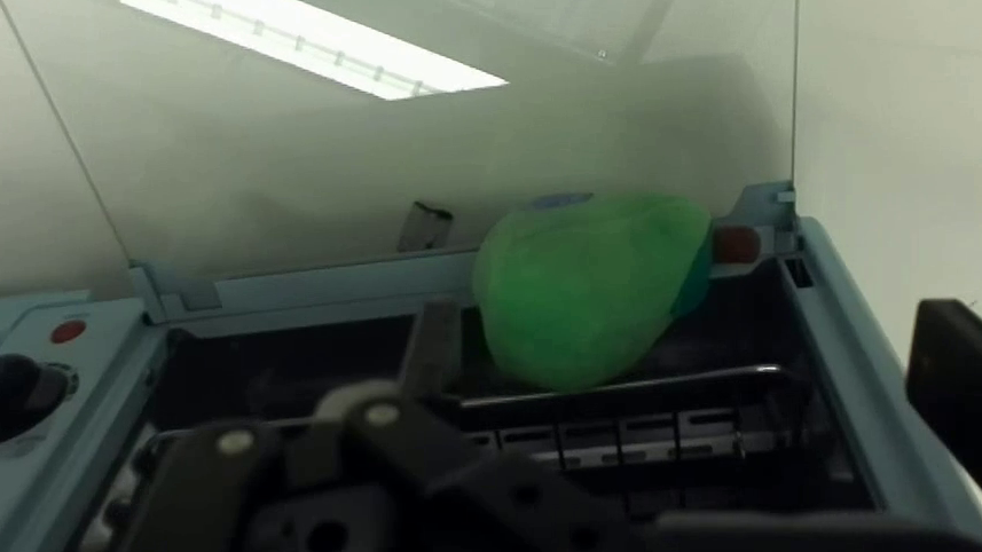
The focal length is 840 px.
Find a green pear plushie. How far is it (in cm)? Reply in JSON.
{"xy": [584, 294], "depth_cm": 25.6}
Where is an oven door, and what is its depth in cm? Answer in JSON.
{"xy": [331, 173], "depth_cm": 34.4}
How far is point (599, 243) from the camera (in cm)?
25.8
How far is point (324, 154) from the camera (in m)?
0.339
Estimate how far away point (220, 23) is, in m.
0.311
